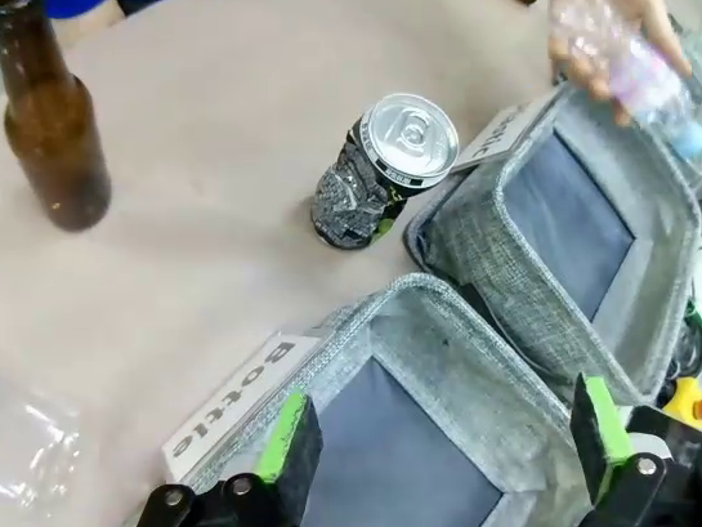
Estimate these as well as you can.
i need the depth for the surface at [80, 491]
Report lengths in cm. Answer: roughly 24.0 centimeters
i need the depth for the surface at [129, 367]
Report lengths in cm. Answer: roughly 27.8 centimeters
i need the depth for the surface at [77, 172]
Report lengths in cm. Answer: roughly 22.8 centimeters
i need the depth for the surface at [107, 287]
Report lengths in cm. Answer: roughly 28.9 centimeters
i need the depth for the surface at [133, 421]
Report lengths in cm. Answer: roughly 26.8 centimeters
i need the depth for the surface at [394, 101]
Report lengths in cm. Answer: roughly 25.1 centimeters
